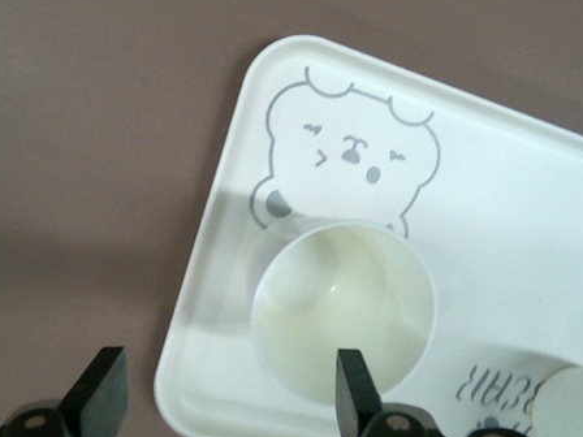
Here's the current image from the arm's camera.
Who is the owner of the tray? The photo does not show that.
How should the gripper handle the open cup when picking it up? Grasp it gently by its wall and keep it upright while lifting.
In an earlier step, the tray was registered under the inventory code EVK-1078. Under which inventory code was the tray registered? The inventory code is EVK-1078.
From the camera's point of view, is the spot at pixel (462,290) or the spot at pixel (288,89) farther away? the spot at pixel (462,290)
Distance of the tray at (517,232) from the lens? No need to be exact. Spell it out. three hundred four millimetres
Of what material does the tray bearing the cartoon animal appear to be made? It appears to be plastic.
